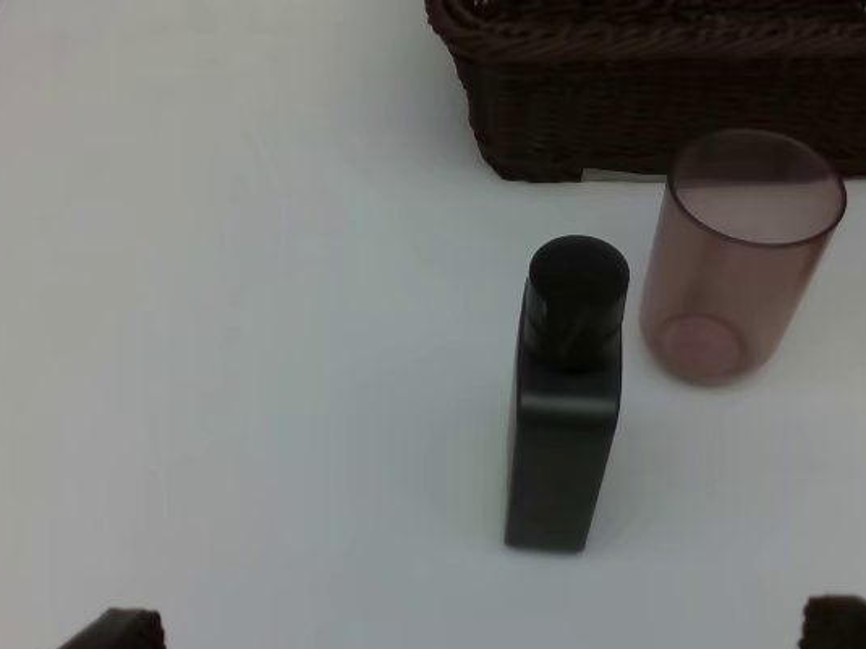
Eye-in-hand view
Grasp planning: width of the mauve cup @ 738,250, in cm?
6.3 centimeters

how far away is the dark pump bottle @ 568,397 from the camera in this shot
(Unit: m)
0.313 meters

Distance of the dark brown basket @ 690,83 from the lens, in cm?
44.5 centimeters

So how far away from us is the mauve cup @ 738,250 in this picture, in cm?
36.1 centimeters

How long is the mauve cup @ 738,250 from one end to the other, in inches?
4.3 inches

